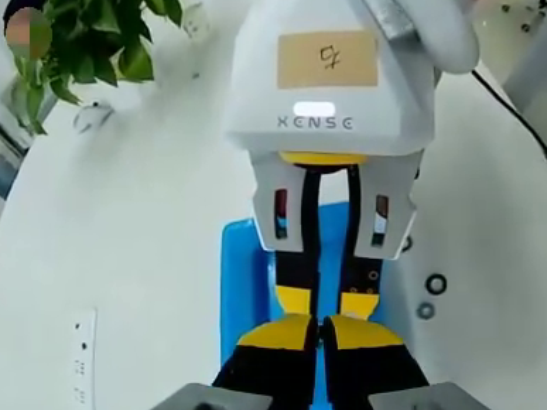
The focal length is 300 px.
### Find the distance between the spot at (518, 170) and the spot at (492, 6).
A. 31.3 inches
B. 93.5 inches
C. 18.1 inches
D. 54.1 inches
B

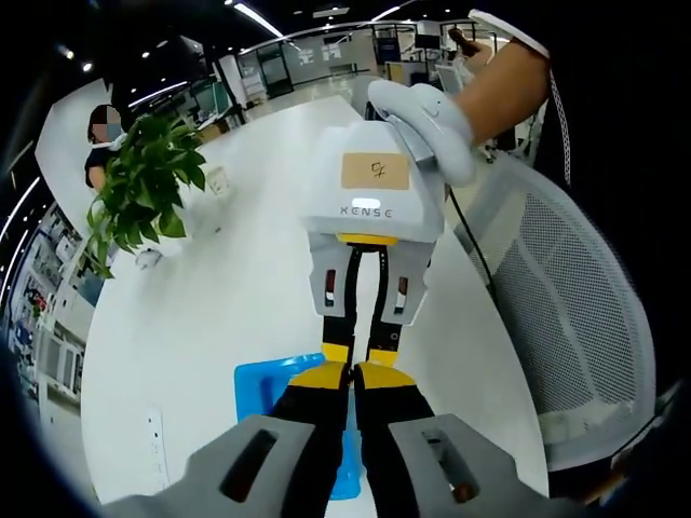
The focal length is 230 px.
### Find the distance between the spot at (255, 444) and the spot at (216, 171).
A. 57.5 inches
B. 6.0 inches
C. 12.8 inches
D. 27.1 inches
D

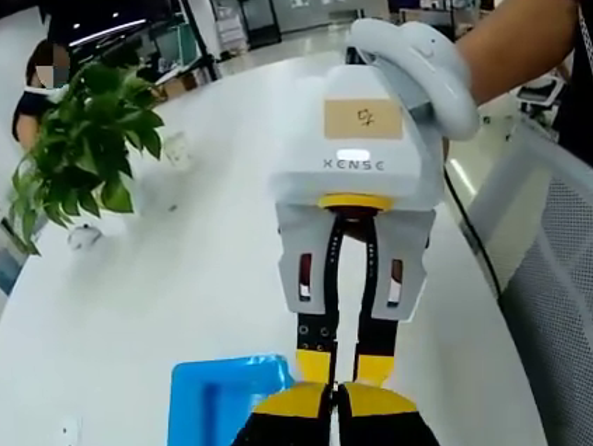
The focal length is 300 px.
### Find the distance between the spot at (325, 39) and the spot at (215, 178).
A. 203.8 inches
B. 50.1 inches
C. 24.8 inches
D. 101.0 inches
A

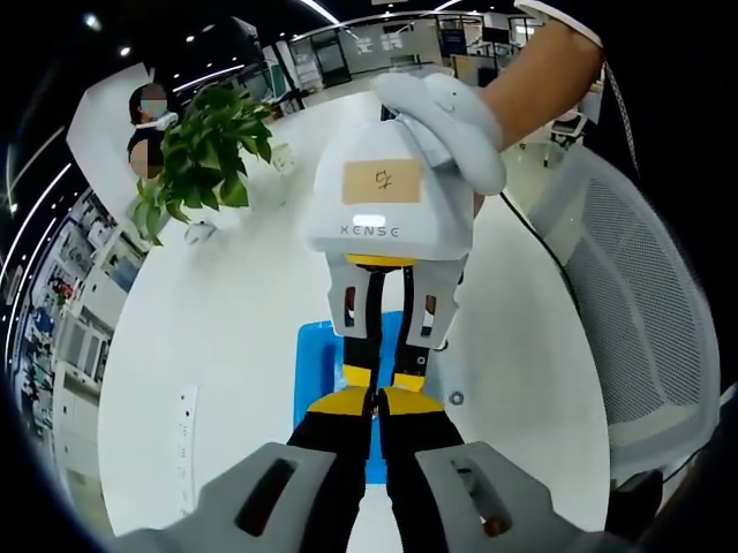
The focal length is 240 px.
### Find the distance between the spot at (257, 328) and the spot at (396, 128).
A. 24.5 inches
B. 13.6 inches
B

